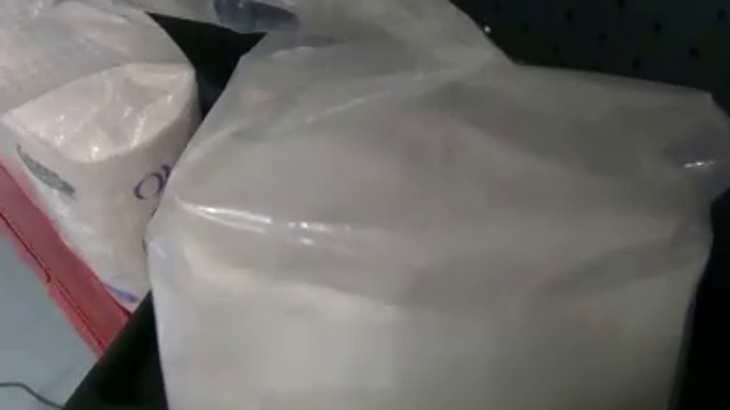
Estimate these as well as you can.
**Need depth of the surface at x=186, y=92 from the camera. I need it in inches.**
about 8.9 in

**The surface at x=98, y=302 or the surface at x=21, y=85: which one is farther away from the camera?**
the surface at x=98, y=302

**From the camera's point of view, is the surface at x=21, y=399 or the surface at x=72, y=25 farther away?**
the surface at x=21, y=399

